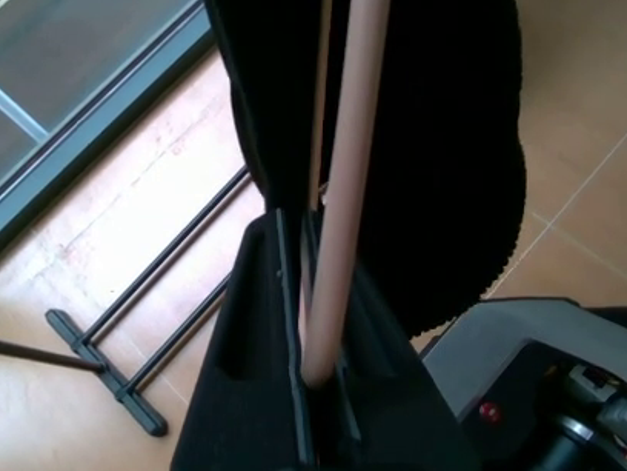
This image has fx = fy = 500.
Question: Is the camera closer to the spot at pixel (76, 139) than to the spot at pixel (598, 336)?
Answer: No

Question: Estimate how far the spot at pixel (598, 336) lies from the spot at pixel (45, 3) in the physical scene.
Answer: Just about 120.5 cm.

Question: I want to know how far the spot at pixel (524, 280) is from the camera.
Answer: The camera is 114.3 cm from the spot at pixel (524, 280).

